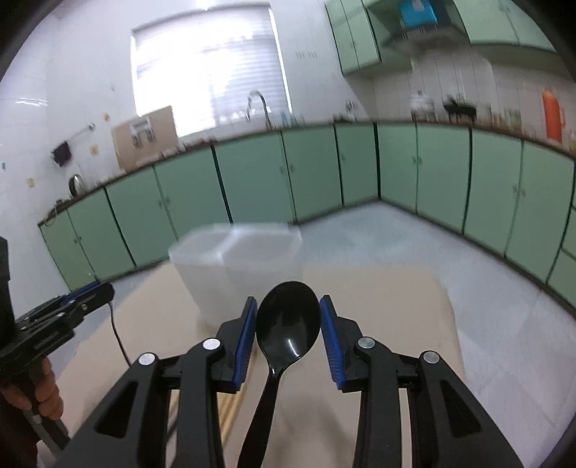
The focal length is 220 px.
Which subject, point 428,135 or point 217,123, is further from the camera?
point 217,123

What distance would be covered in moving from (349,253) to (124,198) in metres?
1.583

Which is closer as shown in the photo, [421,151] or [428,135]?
[428,135]

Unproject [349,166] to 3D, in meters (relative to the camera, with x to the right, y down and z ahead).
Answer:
(0.520, -0.663, 1.734)

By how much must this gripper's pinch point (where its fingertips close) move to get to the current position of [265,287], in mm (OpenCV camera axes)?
(-21, 2, 69)

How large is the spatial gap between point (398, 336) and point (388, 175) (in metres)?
1.848

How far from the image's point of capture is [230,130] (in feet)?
5.882

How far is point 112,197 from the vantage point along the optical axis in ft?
3.923

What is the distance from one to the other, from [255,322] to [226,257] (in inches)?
4.91

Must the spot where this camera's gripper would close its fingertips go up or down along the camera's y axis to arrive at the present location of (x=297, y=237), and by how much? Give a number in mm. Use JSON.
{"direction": "up", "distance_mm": 46}

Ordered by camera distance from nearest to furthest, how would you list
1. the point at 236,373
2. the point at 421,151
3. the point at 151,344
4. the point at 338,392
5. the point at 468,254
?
the point at 236,373, the point at 338,392, the point at 151,344, the point at 468,254, the point at 421,151

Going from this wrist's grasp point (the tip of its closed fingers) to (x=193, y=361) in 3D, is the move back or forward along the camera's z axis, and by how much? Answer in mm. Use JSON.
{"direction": "back", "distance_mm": 67}

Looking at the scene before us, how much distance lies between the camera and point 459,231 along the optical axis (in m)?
1.192

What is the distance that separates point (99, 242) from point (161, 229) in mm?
592

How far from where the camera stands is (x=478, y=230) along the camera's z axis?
1.029m

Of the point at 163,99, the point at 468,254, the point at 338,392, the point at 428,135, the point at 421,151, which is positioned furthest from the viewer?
the point at 163,99

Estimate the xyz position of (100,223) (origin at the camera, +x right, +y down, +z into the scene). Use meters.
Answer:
(-1.420, -0.169, 1.224)

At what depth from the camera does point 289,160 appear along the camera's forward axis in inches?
59.97

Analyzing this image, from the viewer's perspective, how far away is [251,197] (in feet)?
5.111

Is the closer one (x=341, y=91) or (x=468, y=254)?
(x=468, y=254)

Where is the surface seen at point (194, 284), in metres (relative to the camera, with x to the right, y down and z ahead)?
(-0.107, 0.045, 0.237)

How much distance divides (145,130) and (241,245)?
67.24 inches

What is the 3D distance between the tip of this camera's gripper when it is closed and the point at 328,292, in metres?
0.209

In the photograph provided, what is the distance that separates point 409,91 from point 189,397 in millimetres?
2536

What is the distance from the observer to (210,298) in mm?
244

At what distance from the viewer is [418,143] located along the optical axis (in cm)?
129.4

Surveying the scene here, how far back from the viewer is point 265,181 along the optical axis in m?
1.535
